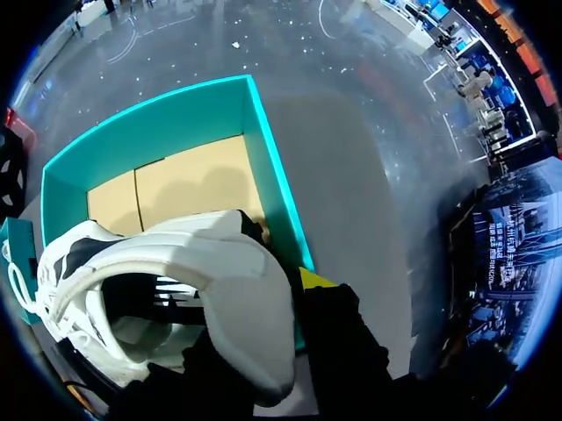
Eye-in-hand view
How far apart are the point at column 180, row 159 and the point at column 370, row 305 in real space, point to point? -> 18.0 inches
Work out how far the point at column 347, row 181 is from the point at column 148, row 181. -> 14.3 inches
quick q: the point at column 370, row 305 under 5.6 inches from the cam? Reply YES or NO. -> NO
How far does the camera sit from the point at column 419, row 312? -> 40.7 inches
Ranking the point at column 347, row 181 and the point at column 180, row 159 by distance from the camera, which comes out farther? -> the point at column 347, row 181
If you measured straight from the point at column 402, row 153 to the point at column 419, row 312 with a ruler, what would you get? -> 53.5 inches
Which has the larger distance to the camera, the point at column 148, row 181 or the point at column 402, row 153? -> the point at column 402, row 153
